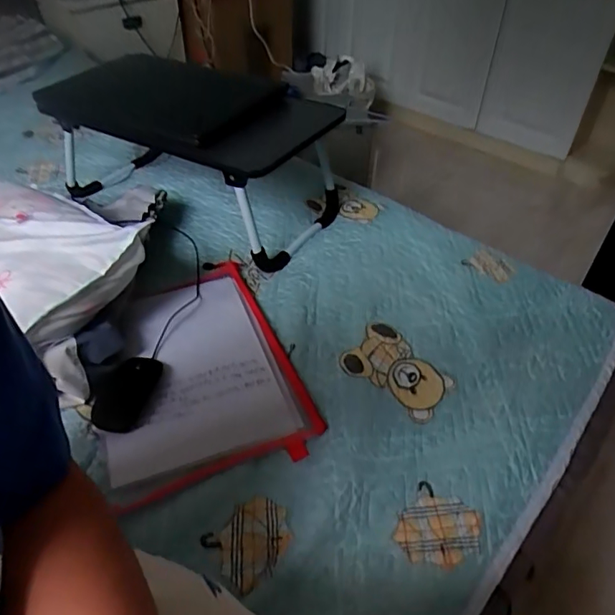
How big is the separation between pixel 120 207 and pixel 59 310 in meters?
0.293

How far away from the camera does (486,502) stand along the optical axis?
536 mm

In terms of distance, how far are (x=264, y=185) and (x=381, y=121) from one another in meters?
0.931

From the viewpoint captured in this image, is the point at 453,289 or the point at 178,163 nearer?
the point at 453,289

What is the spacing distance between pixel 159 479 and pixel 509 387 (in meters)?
0.439

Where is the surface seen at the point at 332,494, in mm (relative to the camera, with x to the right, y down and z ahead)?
(26, 196, 531)

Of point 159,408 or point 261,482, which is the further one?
point 159,408

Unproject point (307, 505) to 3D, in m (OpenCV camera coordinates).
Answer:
(0.000, 0.207, 0.528)

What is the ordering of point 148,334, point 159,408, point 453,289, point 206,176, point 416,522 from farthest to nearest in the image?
1. point 206,176
2. point 453,289
3. point 148,334
4. point 159,408
5. point 416,522

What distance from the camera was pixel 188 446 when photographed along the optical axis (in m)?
0.584

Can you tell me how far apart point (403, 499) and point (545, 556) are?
0.797 m

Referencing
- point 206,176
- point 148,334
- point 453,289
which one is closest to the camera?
point 148,334

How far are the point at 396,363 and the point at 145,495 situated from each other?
0.344 m

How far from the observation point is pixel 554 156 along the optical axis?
2113mm

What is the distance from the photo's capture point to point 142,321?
2.345 ft

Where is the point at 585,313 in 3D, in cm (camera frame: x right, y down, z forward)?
(41.1, 0.9, 74.6)

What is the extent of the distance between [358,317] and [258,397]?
0.195 meters

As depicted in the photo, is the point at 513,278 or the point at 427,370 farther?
the point at 513,278

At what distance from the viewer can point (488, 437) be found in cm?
59.5

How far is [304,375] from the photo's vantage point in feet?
2.197

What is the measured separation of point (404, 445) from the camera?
58.8 cm

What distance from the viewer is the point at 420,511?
0.531 m

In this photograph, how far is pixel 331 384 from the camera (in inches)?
25.54
